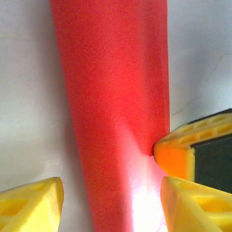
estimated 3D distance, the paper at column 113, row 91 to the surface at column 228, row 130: 3 inches
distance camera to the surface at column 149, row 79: 5 inches
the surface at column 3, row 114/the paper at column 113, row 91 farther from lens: The paper at column 113, row 91
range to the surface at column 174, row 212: 3 inches
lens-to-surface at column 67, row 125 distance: 4 inches
